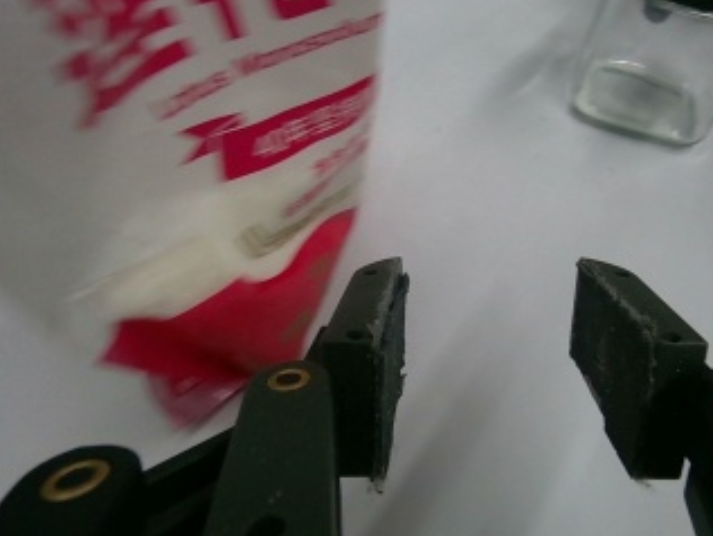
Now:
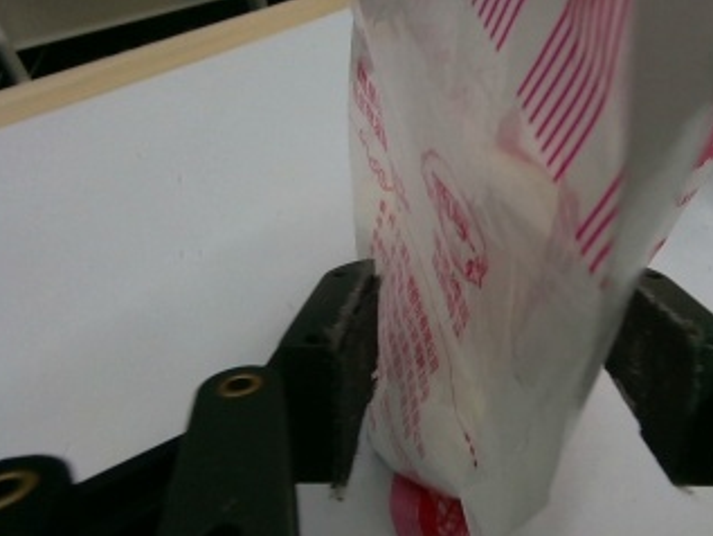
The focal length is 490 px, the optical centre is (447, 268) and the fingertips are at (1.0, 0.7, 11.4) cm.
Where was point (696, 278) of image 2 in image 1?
[521, 165]
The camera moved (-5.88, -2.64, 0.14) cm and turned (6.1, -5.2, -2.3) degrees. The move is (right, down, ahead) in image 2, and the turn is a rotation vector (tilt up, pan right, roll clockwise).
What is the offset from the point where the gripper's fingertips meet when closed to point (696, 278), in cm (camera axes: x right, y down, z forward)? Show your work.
In image 1: (521, 165)
Lens distortion: small
With the camera's turn undone = (521, 165) rotated by (-6.1, 5.2, 2.3) degrees = (569, 221)
Shift in x = 569 - 696 = -127 px
Pixels from centre = 569 - 447 = 122 px
Depth = (focal length * move right - pixels from centre * move ahead) / shift = (490 * (-5.88) - 122 * 0.14) / (-127) = (-2881.2 - 17.08) / (-127) = -2898.28 / (-127) = 22.8 cm
Right of the camera = (x - centre x) * depth / focal length = (696 - 447) * 22.8 / 490 = 11.6 cm
Down from the camera = (y - centre y) * depth / focal length = (278 - 268) * 22.8 / 490 = 0.5 cm
Offset = (right, down, depth) - fingertips = (11.6, 0.5, 22.8) - (1.0, 0.7, 11.4) = (10.6, -0.2, 11.4) cm
Would the fingertips close on that exact spot? no
